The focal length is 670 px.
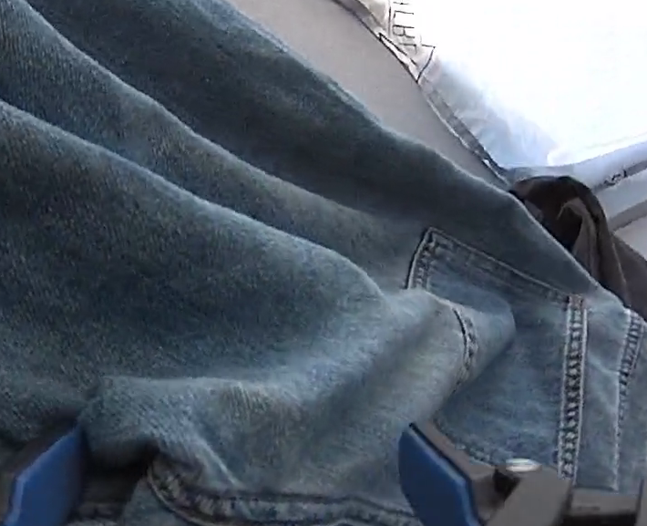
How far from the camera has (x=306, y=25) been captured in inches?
14.44

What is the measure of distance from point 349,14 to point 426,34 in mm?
95

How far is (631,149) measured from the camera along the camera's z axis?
59.8 cm

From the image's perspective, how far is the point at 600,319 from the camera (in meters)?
0.35

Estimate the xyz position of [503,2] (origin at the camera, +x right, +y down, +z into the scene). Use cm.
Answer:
(14.9, -20.8, 50.1)

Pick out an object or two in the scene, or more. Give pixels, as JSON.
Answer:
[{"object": "back pocket", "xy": [501, 309]}, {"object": "black cloth", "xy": [629, 263]}]

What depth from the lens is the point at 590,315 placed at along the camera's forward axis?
34.9 cm

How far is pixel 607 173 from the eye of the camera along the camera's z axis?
0.70 meters

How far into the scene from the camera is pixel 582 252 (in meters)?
0.45

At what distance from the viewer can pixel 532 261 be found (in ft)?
1.14

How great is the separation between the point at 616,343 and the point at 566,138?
0.30m

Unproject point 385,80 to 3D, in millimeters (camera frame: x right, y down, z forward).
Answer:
(43, -122, 442)

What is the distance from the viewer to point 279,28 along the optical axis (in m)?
0.33
